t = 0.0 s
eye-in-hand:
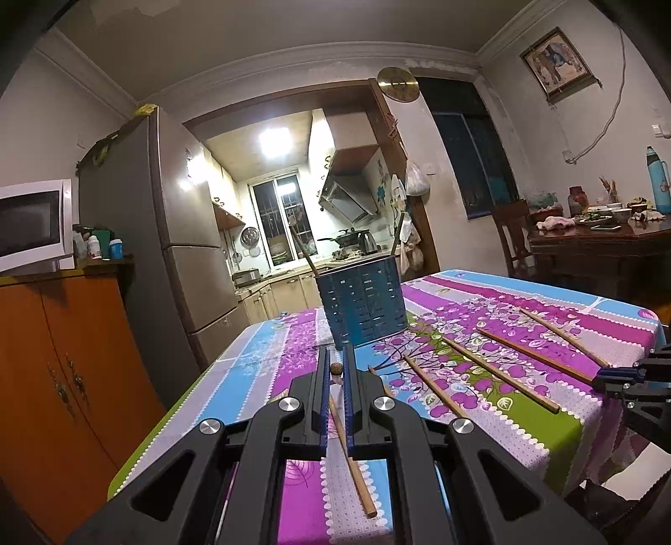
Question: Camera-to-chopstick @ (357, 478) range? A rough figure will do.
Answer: ~17 cm

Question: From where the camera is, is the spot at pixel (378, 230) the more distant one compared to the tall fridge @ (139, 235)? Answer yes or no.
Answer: yes

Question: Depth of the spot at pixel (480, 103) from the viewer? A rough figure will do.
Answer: ~177 cm

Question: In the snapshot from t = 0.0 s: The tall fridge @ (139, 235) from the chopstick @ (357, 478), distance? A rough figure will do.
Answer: ~113 cm

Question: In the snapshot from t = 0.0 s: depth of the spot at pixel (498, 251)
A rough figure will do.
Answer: ~178 cm

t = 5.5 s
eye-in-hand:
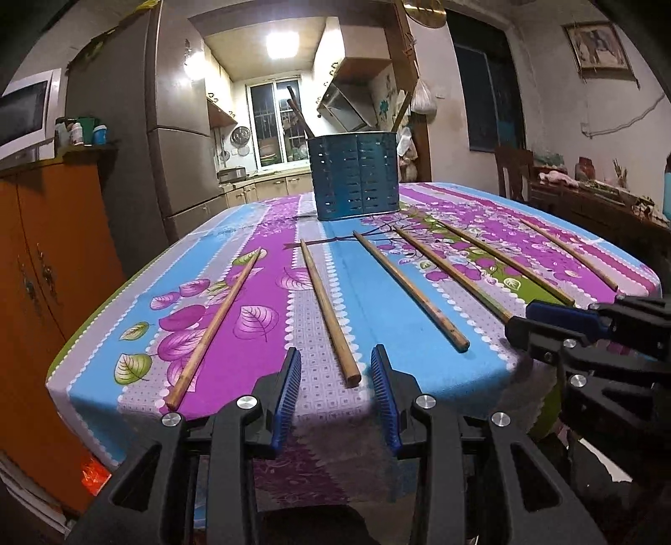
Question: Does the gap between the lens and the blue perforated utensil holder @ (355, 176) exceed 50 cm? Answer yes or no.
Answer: no

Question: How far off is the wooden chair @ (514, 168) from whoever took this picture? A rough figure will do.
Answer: ~155 cm

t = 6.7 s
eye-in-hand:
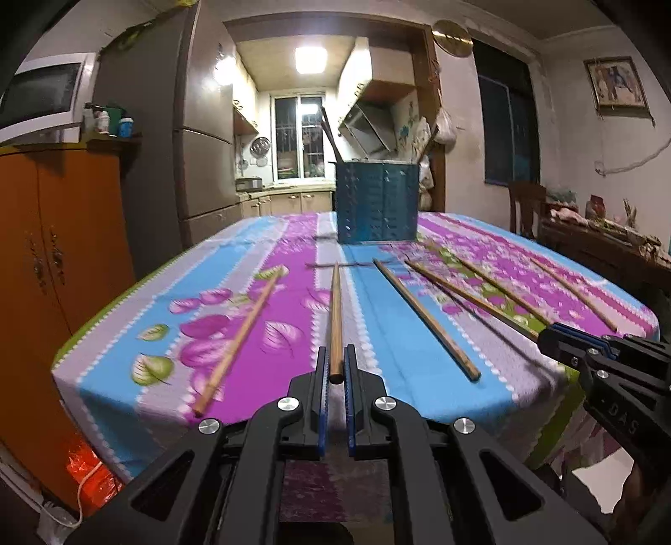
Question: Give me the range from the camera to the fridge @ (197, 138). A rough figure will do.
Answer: ~81 cm

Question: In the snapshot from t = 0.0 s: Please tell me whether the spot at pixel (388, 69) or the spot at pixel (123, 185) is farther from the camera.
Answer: the spot at pixel (388, 69)

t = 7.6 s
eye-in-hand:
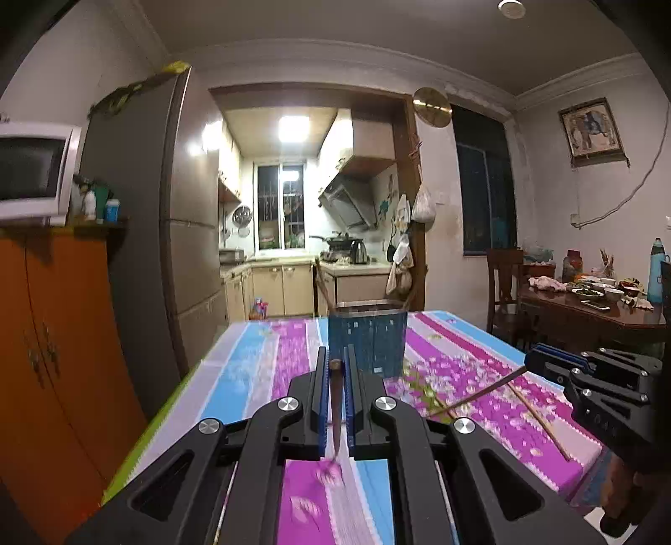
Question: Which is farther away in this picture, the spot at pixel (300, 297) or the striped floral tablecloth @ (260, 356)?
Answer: the spot at pixel (300, 297)

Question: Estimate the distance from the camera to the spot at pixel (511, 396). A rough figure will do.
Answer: ~36 cm

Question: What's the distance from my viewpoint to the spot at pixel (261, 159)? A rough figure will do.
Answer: ~345 cm

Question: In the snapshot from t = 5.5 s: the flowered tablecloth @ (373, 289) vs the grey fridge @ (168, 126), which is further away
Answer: the grey fridge

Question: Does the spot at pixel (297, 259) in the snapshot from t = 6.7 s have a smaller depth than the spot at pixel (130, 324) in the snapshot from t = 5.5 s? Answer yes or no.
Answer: no

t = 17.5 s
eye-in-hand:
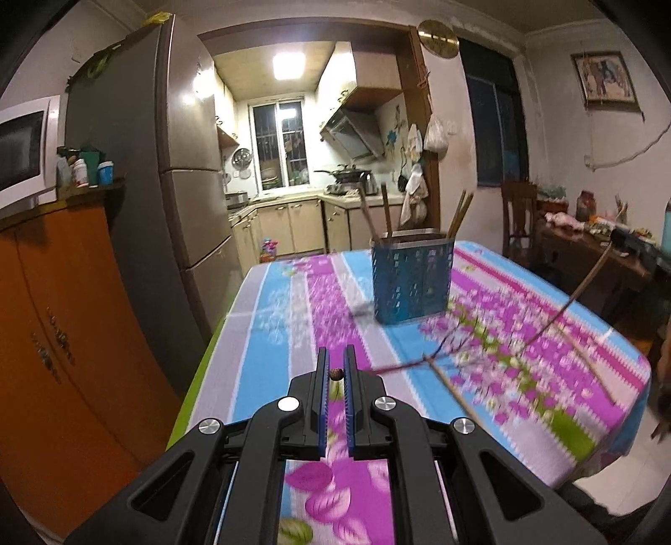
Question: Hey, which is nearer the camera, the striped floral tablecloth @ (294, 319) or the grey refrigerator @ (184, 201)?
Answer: the striped floral tablecloth

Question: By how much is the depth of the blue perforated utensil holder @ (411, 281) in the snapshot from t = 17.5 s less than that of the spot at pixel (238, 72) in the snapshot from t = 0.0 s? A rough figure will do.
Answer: 96 cm

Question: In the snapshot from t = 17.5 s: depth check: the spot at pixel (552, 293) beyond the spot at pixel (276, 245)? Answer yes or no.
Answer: no

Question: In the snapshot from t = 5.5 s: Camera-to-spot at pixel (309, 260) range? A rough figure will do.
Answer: ~27 cm

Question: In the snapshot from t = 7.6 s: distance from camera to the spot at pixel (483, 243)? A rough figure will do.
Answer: ~192 cm

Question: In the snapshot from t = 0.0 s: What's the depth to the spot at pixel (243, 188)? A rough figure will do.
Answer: ~358 cm

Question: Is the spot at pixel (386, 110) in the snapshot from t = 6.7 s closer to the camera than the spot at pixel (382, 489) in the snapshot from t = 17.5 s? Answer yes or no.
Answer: no

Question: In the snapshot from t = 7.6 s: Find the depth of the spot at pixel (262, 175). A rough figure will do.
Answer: ~354 cm

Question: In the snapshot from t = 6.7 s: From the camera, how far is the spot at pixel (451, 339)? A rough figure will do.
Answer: ~17 cm

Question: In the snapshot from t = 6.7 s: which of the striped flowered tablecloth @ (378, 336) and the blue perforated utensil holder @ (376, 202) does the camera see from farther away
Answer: the blue perforated utensil holder

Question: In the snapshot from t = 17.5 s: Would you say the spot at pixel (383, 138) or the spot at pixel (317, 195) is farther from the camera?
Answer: the spot at pixel (317, 195)

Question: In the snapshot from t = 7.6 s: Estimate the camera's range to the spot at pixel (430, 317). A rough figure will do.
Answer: ~86 cm

